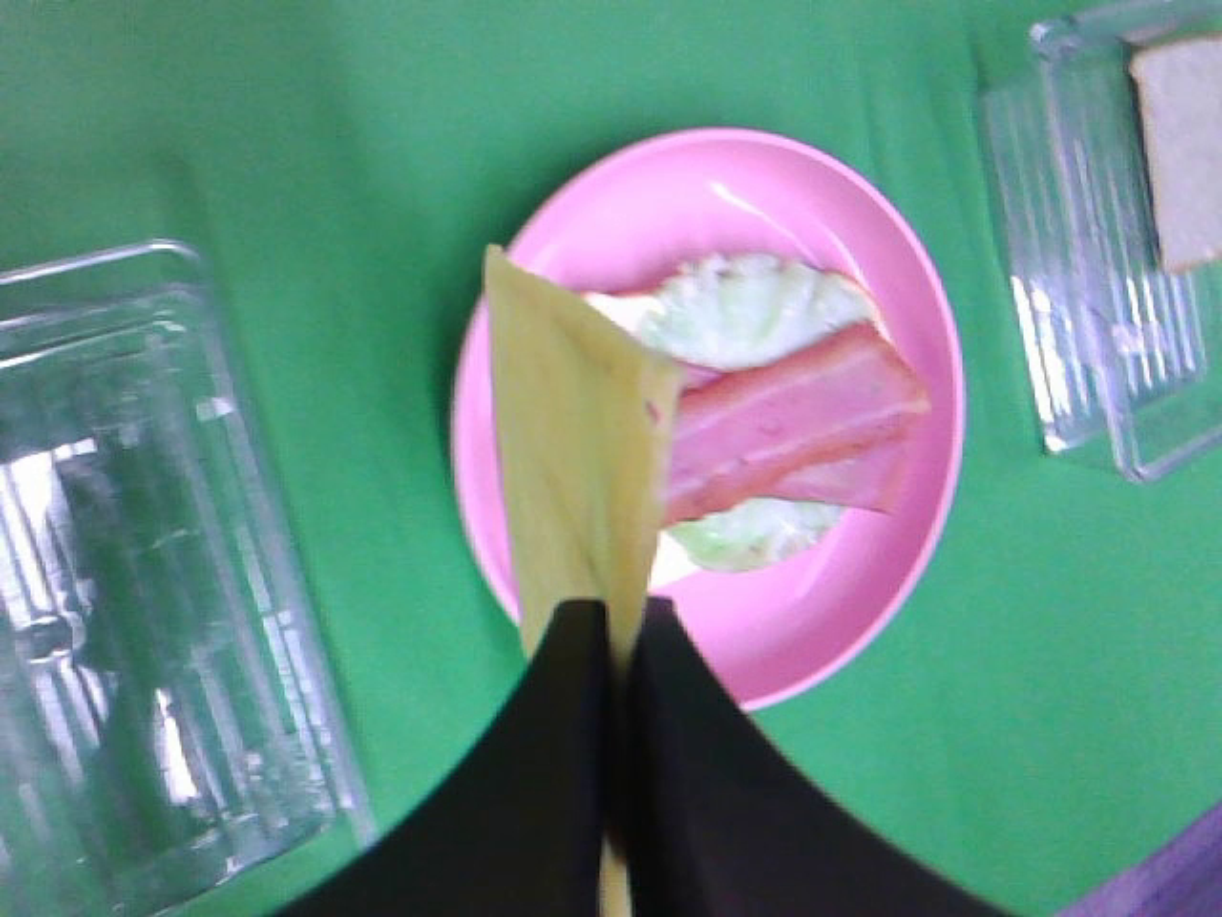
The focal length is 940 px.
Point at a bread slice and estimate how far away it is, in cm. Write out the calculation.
Location: (1177, 75)
Edge pixels: (1176, 41), (1176, 270)
Apparent size = 270 − 41 = 229 px
Actual size ≈ 10.7 cm
Depth = focal length × actual size / apparent size = 940 × 10.7 / 229 = 43.9 cm
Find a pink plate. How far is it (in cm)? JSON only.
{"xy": [680, 195], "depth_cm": 34.2}
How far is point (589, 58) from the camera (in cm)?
33.5
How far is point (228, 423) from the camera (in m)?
0.291
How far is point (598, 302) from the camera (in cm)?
31.6
